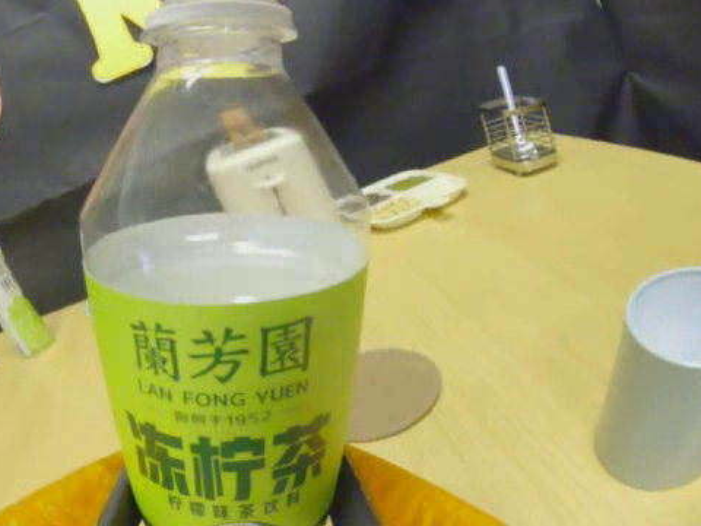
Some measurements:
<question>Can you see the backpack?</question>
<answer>No</answer>
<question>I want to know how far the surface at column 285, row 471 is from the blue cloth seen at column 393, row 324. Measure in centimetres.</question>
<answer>There isn't a blue cloth in this view.</answer>
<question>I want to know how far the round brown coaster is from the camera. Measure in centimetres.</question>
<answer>Estimated at 31.3 cm.</answer>
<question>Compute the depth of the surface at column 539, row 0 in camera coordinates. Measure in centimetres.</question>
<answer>The depth is 77.9 cm.</answer>
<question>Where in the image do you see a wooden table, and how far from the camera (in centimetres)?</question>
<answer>column 546, row 272, 40.4 cm</answer>
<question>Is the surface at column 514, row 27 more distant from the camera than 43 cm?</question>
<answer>Yes</answer>
